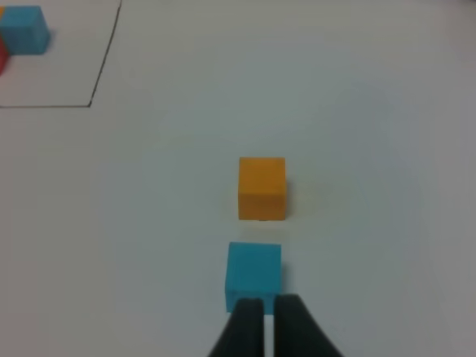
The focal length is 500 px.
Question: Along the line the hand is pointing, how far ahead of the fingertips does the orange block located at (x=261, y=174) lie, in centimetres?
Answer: Approx. 30.0 centimetres

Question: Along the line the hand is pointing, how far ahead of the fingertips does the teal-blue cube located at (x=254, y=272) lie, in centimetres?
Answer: Approx. 22.0 centimetres

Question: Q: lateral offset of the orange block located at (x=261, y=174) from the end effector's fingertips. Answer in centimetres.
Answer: Right 1.8 centimetres

